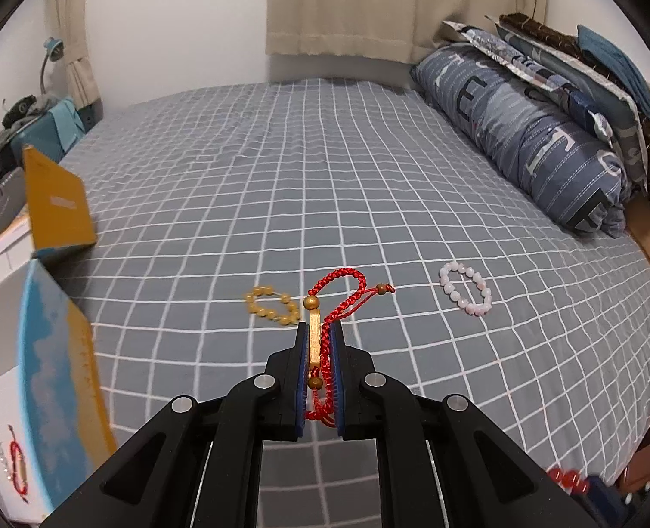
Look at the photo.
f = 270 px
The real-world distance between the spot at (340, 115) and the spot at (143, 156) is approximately 574 millimetres.
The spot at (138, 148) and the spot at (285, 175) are 517 millimetres apart.
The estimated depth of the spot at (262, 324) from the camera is 245 millimetres.
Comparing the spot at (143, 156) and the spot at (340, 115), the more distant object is the spot at (340, 115).
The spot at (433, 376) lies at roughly 216 millimetres from the camera.
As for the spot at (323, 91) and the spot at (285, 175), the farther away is the spot at (323, 91).
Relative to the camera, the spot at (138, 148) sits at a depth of 578 millimetres.
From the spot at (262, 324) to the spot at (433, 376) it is 171 millimetres.
